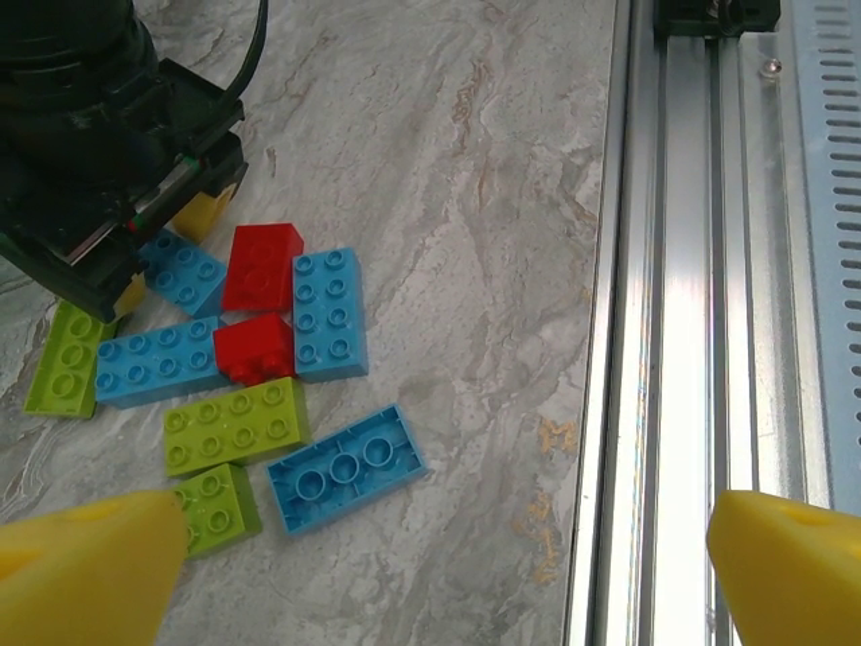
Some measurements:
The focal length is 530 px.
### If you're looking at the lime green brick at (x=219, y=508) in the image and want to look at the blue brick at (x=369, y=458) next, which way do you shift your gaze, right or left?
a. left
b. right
b

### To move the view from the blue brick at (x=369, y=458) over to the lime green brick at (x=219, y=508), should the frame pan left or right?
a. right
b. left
b

